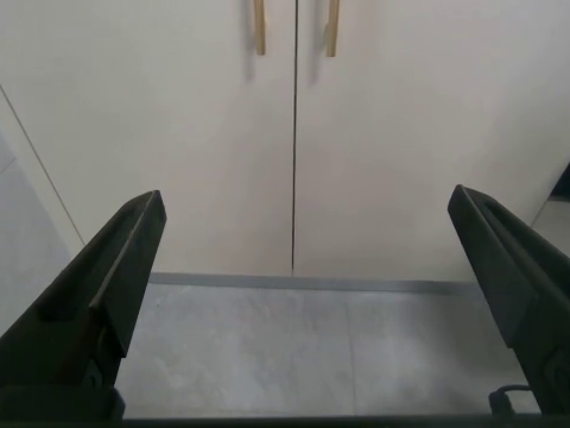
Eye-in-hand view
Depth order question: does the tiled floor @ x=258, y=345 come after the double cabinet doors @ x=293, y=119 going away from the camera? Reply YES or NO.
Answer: YES
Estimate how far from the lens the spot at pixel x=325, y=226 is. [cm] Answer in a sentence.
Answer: The distance between the lens and the spot at pixel x=325, y=226 is 68.7cm.
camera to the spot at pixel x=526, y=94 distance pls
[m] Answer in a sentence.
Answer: The distance between the lens and the spot at pixel x=526, y=94 is 0.504m.
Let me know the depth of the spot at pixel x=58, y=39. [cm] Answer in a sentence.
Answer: The depth of the spot at pixel x=58, y=39 is 47.9cm.
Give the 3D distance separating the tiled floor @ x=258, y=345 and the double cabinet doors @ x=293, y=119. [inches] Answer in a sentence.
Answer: distance from the tiled floor @ x=258, y=345 to the double cabinet doors @ x=293, y=119 is roughly 19.2in
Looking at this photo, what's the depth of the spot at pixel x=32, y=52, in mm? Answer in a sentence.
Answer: Seen from the camera, the spot at pixel x=32, y=52 lies at a depth of 491mm.
